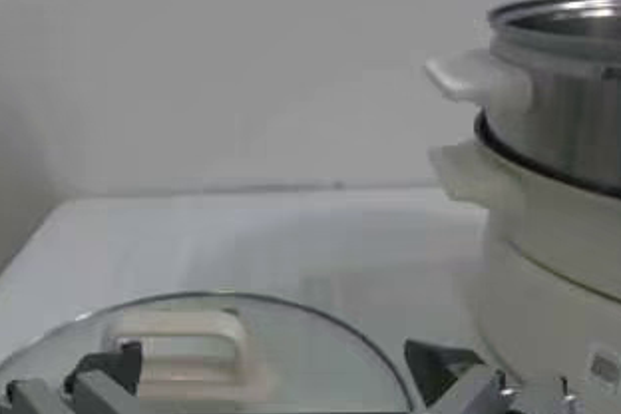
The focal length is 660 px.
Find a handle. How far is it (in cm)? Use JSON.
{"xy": [476, 80], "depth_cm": 36.2}
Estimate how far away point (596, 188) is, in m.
0.320
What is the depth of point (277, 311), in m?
0.503
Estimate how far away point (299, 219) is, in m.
0.675
